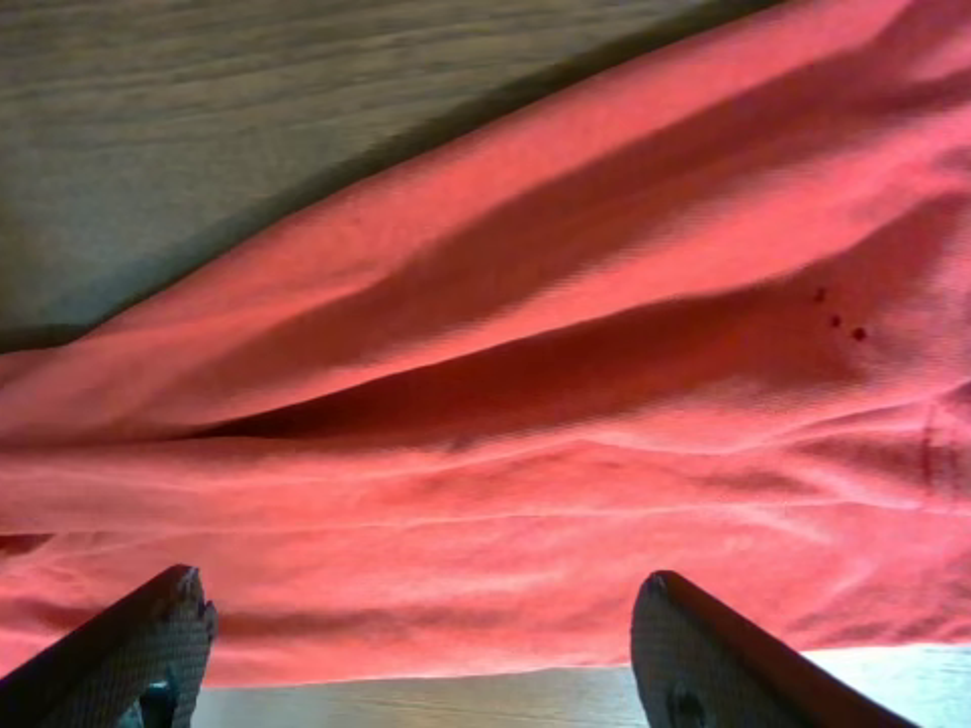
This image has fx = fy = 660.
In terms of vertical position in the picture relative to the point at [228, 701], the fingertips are further up.
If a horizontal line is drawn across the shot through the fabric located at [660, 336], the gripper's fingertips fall below it.
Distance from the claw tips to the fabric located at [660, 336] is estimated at 0.117 meters.
